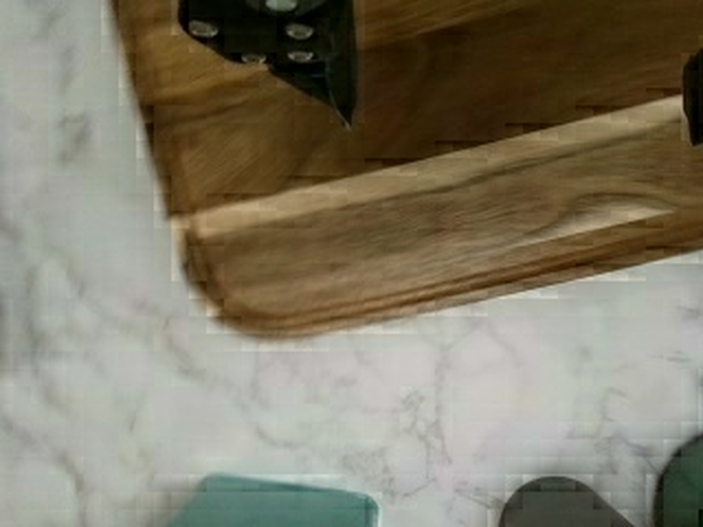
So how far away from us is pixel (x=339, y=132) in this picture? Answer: around 15.8 inches
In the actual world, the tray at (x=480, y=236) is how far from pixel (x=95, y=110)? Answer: around 9.8 inches
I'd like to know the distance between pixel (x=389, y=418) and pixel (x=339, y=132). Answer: around 6.9 inches
